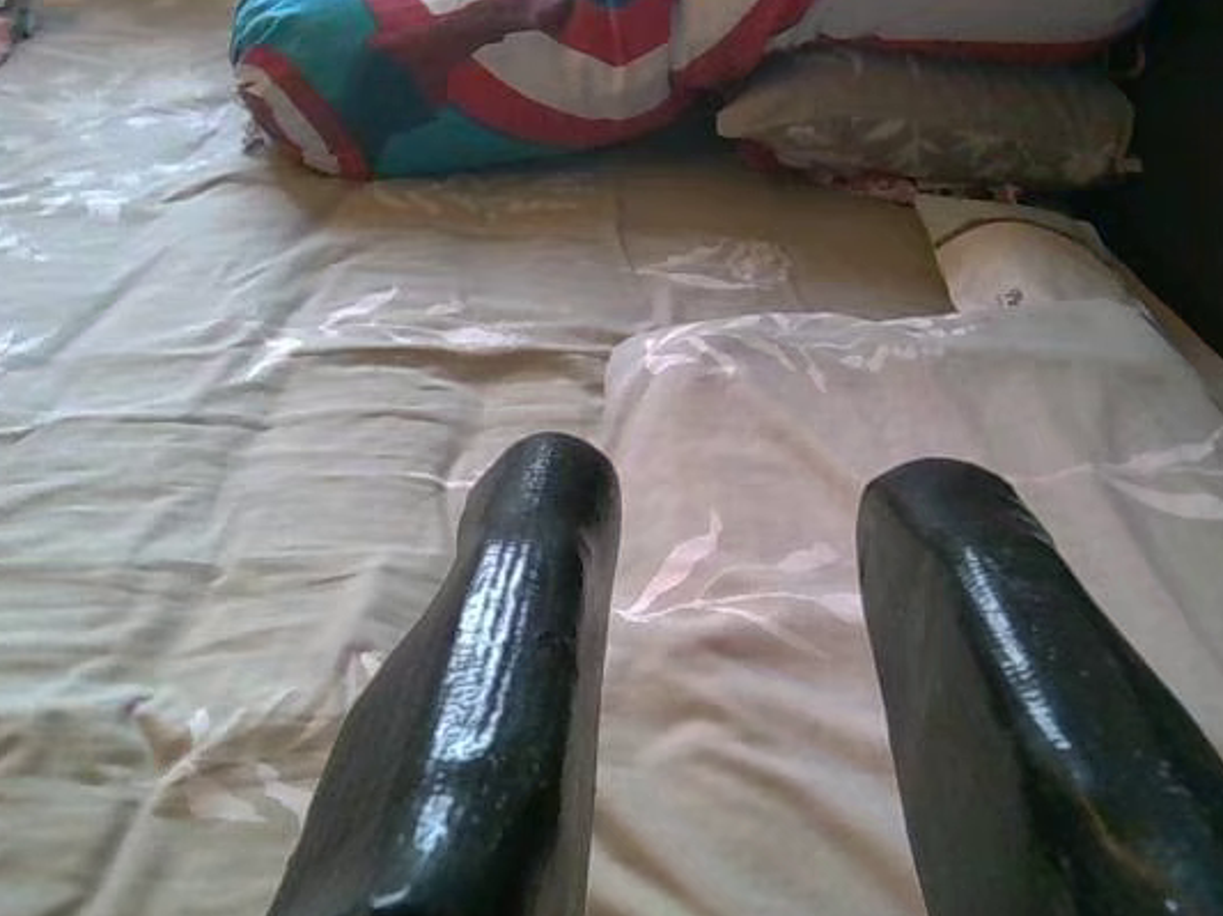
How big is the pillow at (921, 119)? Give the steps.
Physical size ≈ 39.3 cm
Opposite edges: (729, 103), (1129, 137)
Size in the image = √((1129 - 729)² + (137 - 103)²) = 401 px
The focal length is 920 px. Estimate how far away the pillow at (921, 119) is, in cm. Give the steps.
Depth = focal length · physical size / size in the image = 920 · 39.3 / 401 = 90.2 cm
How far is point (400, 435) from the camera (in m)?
0.627
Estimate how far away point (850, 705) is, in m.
0.364
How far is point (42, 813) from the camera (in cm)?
40.3
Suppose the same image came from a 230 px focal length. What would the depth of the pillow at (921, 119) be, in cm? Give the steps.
Depth = focal length · physical size / size in the image = 230 · 39.3 / 401 = 22.5 cm
